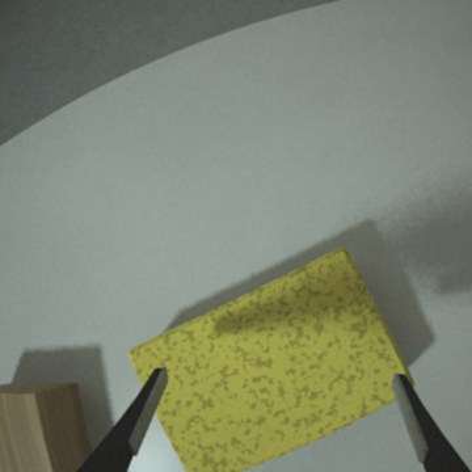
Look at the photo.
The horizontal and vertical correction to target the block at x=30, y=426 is 11.1 centimeters to the left and 4.0 centimeters down.
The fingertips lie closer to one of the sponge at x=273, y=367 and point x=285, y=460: the sponge at x=273, y=367.
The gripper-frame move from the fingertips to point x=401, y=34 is 7.4 centimeters to the right, 14.1 centimeters up and 13.2 centimeters forward.
